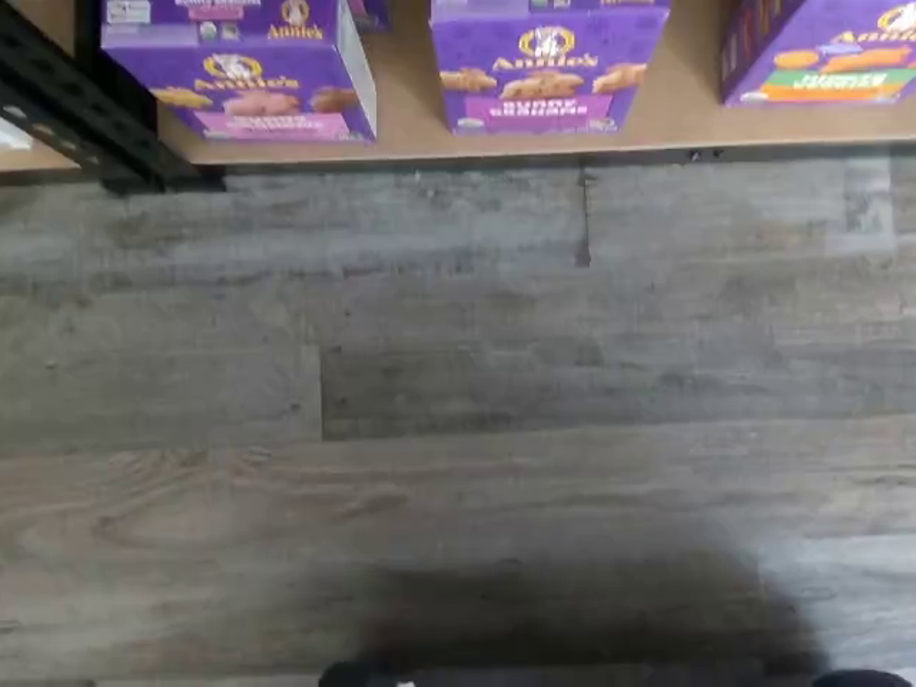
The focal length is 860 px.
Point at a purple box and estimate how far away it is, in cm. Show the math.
Position in the image: (249, 70)
Endpoints: (128, 70), (368, 70)
Size in the image = 368 − 128 = 240 px
Actual size ≈ 16.0 cm
Depth = focal length × actual size / size in the image = 860 × 16.0 / 240 = 57.3 cm
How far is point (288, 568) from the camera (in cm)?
74.4
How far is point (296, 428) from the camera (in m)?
0.752
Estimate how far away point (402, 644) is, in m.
0.736
